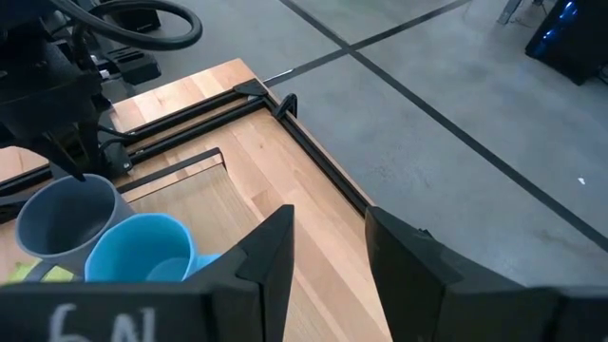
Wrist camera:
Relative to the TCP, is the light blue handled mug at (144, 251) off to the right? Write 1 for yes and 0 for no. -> 0
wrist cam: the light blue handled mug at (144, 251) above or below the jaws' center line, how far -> Down 128 millimeters.
